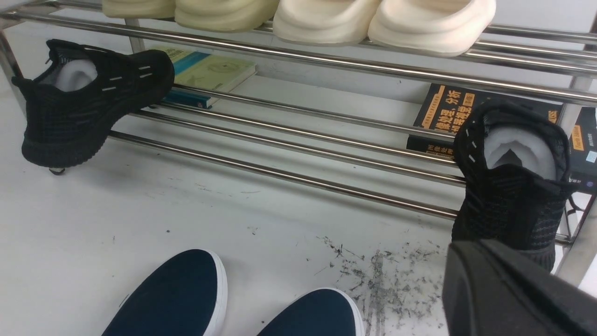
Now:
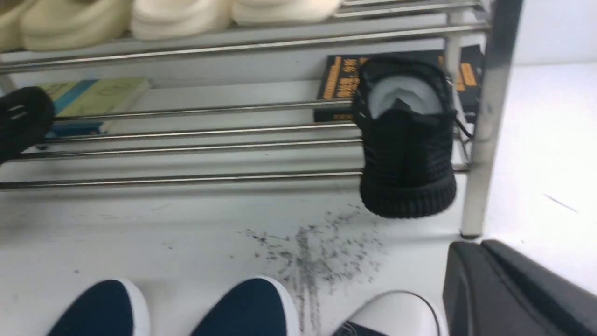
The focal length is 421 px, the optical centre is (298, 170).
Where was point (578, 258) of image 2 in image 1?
out of view
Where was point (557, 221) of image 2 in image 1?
out of view
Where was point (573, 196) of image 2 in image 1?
out of view
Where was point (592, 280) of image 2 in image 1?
out of view
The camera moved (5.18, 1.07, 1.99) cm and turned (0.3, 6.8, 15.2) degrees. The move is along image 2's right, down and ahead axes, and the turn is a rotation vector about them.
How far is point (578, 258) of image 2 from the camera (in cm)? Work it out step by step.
In image 1: out of view, so can't triangulate
Depth by eye ≈ 37.3 cm
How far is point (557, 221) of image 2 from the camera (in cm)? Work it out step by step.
In image 1: out of view, so can't triangulate
Depth by eye ≈ 40.6 cm
